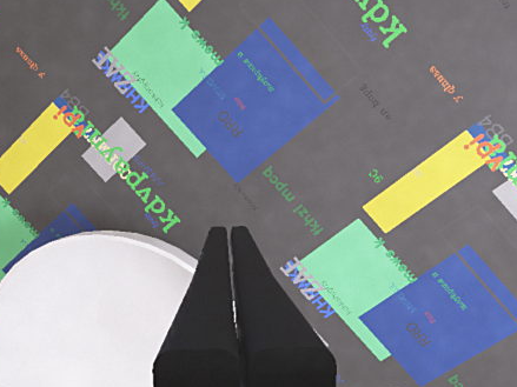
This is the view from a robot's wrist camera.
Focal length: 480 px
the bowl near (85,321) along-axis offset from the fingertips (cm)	20.5
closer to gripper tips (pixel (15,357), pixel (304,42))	pixel (304,42)
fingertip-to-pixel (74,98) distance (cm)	22.9
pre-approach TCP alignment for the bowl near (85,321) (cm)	left by 10.8, then down by 14.4
